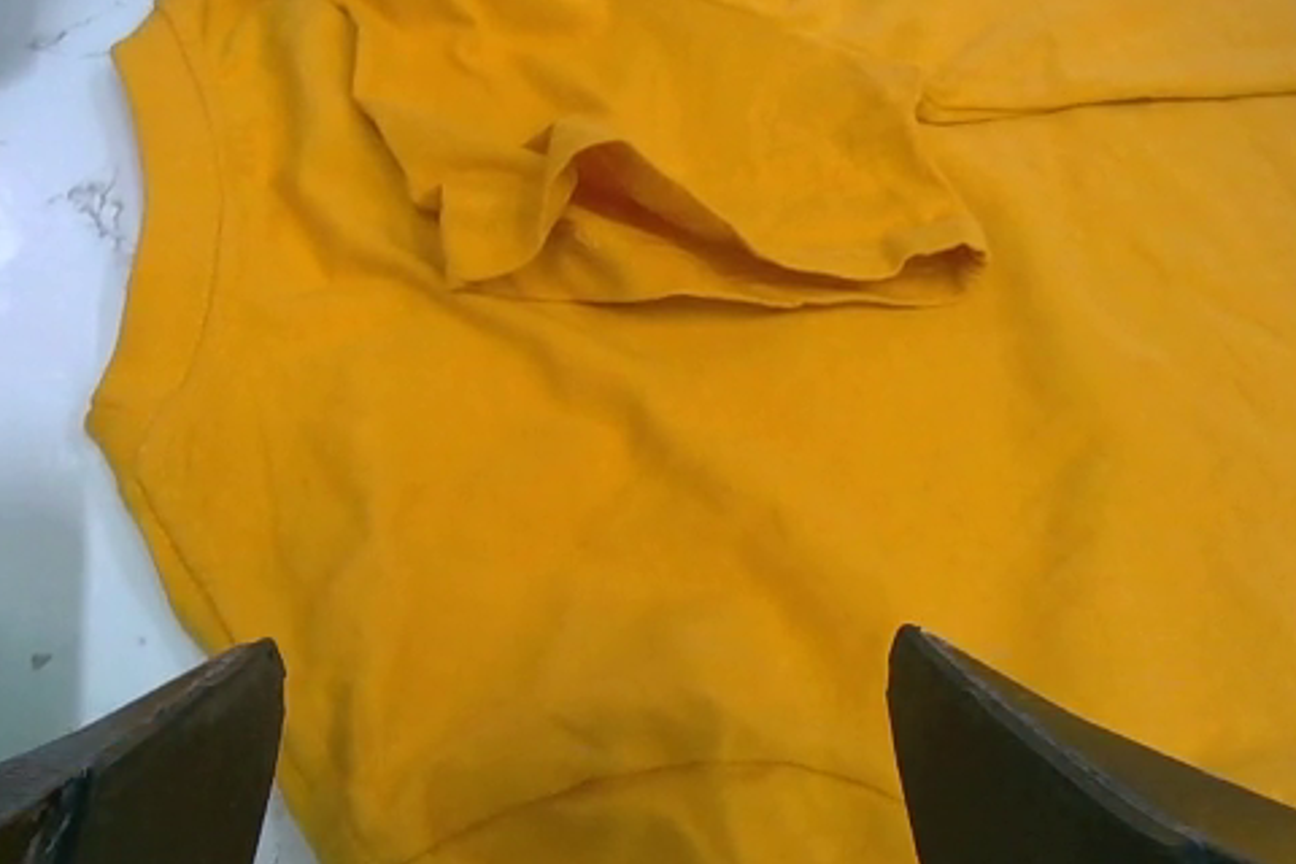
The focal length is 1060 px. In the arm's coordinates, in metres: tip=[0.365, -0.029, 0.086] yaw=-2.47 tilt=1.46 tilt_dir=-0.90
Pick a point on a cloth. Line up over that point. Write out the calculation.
Cloth: pixel (649, 314)
Where the gripper would land: (579, 778)
Error right in the image ~ 0.016 m
Error up in the image ~ 0.130 m
Image right, in the arm's axes = (cos(yaw), sin(yaw)) = (cos(-2.47), sin(-2.47)) = (-0.783, -0.622)
Image up, in the arm's axes = (-sin(yaw), cos(yaw)) = (0.622, -0.783)
Move = error right * image right + error up * image up = 0.016 * (-0.783, -0.622) + 0.130 * (0.622, -0.783) = (0.068, -0.112) m
Goal = tip + move = (0.365, -0.029) + (0.068, -0.112) = (0.433, -0.141) m
Length of the move = sqrt(0.068**2 + (-0.112)**2) = 0.131 m
Lined up before moving (within 0.02 m)? 0.131 >= 0.02, so no
